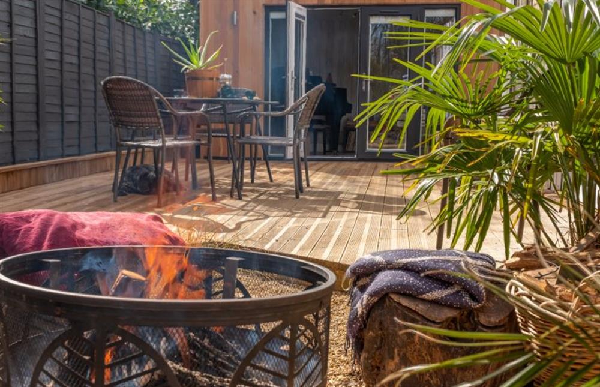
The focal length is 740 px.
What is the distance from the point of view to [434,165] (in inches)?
93.9

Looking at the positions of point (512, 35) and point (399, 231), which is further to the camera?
point (399, 231)

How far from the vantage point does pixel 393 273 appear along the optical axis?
2137mm

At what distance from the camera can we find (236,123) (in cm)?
645

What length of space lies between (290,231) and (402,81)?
1.67 meters

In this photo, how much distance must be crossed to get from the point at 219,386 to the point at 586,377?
888 millimetres

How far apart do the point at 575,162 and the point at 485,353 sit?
4.53 ft

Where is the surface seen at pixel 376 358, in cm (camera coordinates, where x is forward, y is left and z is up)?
(211, -22, -47)

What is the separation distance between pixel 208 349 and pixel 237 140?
3.93 m

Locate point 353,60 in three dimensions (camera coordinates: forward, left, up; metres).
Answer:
(13.14, -0.94, 2.36)

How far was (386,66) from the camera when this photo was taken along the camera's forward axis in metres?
11.1

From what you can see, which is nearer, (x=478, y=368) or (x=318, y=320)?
(x=318, y=320)

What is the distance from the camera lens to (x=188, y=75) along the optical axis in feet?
19.3

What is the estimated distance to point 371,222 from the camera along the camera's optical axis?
4.30 meters

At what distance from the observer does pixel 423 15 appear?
934 cm

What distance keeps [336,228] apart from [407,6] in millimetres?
5978

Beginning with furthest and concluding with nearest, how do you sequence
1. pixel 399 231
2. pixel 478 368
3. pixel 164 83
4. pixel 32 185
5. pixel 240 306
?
pixel 164 83
pixel 32 185
pixel 399 231
pixel 478 368
pixel 240 306

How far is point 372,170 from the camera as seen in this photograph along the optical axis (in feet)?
27.6

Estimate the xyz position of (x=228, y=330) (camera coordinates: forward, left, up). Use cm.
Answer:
(153, 15, -28)

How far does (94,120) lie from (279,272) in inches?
234

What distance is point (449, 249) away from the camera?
224cm

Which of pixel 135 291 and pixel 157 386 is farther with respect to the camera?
pixel 135 291

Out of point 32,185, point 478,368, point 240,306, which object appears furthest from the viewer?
point 32,185
